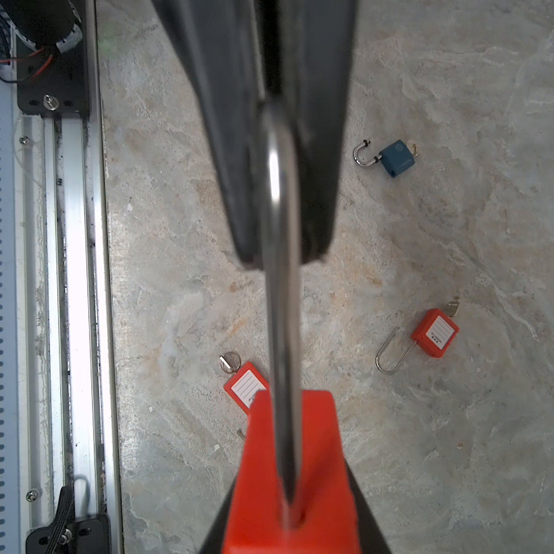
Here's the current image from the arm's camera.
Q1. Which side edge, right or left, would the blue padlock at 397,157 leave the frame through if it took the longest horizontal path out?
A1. left

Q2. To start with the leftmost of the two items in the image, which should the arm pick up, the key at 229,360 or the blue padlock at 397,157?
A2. the key

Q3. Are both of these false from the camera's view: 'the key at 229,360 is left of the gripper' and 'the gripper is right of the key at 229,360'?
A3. no

